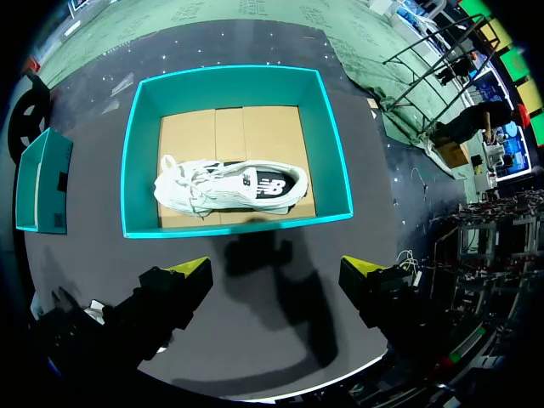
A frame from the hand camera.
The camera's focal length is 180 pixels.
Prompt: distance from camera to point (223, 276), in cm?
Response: 34.8 cm

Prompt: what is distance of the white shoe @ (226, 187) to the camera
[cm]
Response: 27.9 cm

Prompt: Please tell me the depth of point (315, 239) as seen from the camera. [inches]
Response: 15.8 in

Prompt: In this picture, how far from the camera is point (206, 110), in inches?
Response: 15.0 in

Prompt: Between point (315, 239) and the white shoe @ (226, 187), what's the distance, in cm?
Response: 23.7 cm

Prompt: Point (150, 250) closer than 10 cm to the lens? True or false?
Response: false

